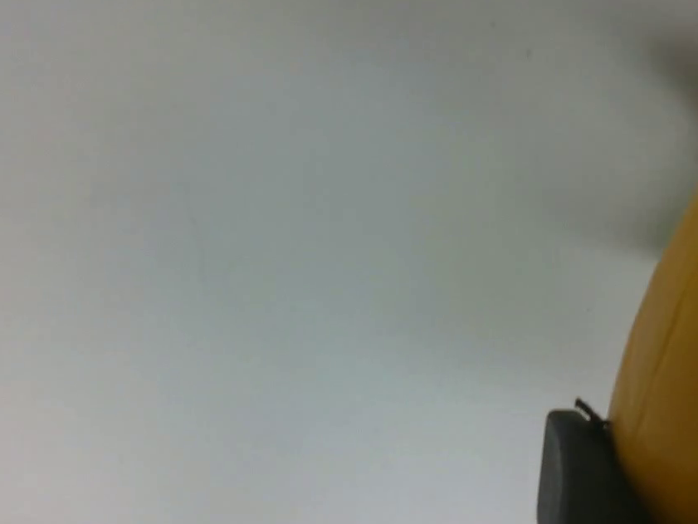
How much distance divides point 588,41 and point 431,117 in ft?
0.147

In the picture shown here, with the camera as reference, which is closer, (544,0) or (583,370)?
(544,0)

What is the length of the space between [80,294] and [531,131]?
126 mm

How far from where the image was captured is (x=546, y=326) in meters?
0.212

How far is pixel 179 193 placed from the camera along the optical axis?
197 mm

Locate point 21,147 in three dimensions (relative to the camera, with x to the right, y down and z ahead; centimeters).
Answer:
(-8.0, -2.8, 19.2)

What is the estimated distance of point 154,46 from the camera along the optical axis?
187 millimetres

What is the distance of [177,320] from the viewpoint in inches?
8.08

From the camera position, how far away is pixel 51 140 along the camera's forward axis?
192 millimetres

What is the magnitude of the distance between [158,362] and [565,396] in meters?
0.117

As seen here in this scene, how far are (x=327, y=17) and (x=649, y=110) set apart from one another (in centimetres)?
8.8

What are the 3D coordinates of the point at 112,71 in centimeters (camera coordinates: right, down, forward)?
(-5.7, -4.6, 18.8)

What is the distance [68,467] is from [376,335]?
0.093 m

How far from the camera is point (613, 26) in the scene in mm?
190

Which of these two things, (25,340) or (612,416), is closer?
(612,416)

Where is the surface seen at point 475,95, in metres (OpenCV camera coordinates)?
(0.033, -0.043, 0.194)

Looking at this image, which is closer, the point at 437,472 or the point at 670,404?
the point at 670,404

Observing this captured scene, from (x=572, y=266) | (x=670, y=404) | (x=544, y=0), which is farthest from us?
(x=572, y=266)

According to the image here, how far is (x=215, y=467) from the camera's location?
0.217 m

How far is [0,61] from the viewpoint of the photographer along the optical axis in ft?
0.610

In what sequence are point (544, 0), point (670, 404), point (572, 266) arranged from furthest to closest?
point (572, 266), point (544, 0), point (670, 404)

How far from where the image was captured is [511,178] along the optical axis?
0.200m
